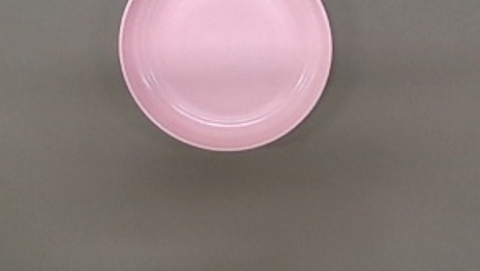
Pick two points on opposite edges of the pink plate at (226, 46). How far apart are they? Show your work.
Real span ≈ 19.9 cm
Edges: (119, 46), (331, 46)
Apparent span = 331 - 119 = 212 px
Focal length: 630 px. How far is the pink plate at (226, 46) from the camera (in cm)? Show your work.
Depth = focal length × real span / apparent span = 630 × 19.9 / 212 = 59.1 cm
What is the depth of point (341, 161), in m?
0.63
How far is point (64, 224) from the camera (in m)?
0.66
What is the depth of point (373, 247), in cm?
65.3
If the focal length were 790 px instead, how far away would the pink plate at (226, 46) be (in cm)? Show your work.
Depth = focal length × real span / apparent span = 790 × 19.9 / 212 = 74.2 cm
